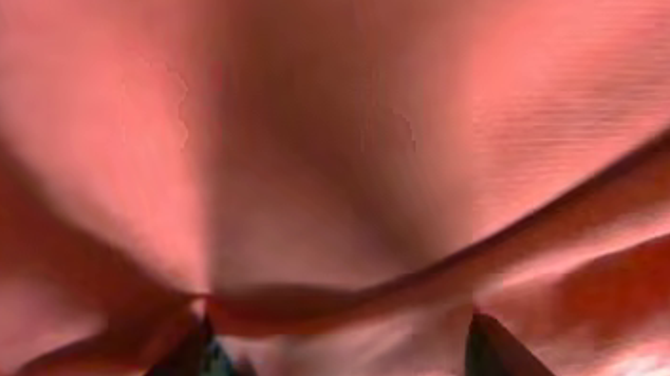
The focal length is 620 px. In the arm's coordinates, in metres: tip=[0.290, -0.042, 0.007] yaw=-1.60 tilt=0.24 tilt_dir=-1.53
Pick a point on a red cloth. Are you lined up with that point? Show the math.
Red cloth: pixel (327, 65)
Going straight down, the gripper lands at: (330, 293)
Gap right in the image ≈ 0.000 m
Gap up in the image ≈ 0.041 m
Image right, in the arm's axes = (cos(yaw), sin(yaw)) = (cos(-1.60), sin(-1.60)) = (-0.029, -1.000)
Image up, in the arm's axes = (-sin(yaw), cos(yaw)) = (1.000, -0.029)
Move = gap right × image right + gap up × image up = 0.000 × (-0.029, -1.000) + 0.041 × (1.000, -0.029) = (0.041, -0.001) m
Target = tip + move = (0.290, -0.042) + (0.041, -0.001) = (0.331, -0.043) m
Length of the move = √(0.041² + (-0.001)²) = 0.041 m
Lined up (within 0.02 m)? 0.041 ≥ 0.02, so no
